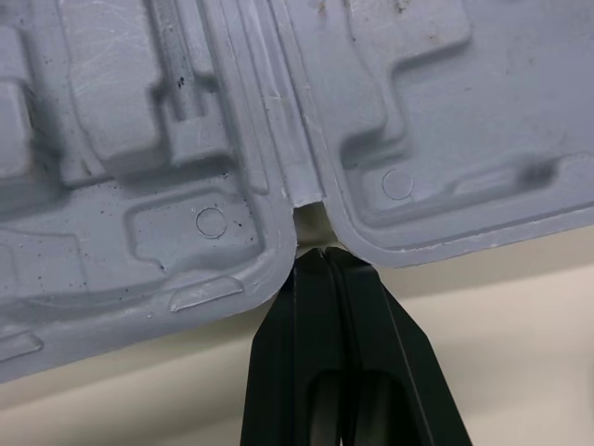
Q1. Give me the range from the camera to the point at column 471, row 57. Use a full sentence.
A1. Looking through the camera, the point at column 471, row 57 is about 10 centimeters away.

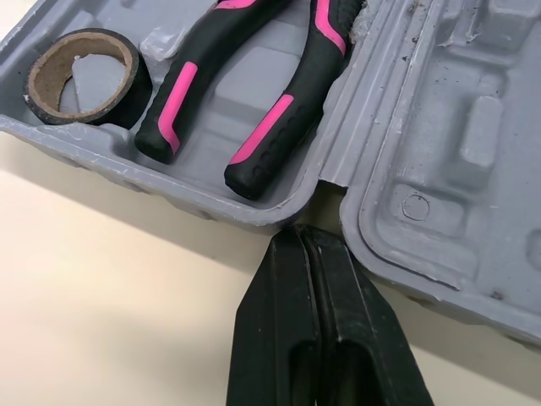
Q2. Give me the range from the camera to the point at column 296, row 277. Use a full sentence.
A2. Looking through the camera, the point at column 296, row 277 is about 7 centimeters away.

